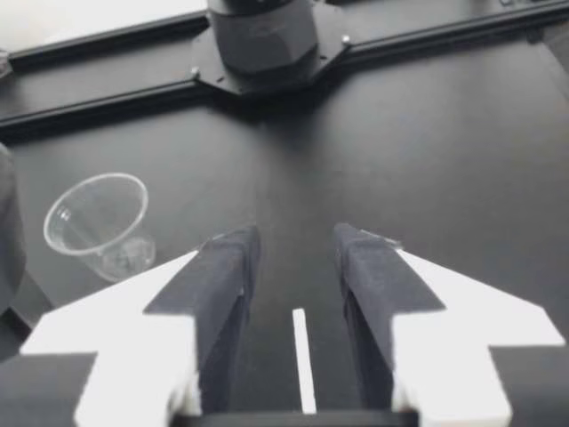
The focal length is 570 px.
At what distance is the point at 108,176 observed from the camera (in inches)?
20.57

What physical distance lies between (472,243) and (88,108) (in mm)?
470

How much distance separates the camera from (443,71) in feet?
2.07

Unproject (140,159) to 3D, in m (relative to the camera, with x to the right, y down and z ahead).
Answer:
(-0.177, -0.056, 0.621)

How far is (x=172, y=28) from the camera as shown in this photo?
29.92 inches

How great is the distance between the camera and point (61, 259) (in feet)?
1.80

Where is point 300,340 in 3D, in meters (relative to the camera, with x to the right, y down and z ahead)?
(-0.002, 0.103, 0.452)

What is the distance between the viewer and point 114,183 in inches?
20.80

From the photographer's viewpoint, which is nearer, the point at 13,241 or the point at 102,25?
the point at 13,241

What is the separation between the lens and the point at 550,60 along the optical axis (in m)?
0.61

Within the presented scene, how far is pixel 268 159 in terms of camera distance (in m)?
0.59

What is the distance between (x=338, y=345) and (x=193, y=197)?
0.22 metres

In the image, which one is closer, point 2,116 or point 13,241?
point 13,241

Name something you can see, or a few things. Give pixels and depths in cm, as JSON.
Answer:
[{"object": "cup", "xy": [97, 221], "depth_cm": 54.2}, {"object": "strip", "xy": [303, 365], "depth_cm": 43.7}]

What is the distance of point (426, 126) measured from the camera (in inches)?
22.77

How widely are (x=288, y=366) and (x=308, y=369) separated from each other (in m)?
0.02

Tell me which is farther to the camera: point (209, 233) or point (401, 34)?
point (401, 34)

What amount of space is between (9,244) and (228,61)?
0.42 m
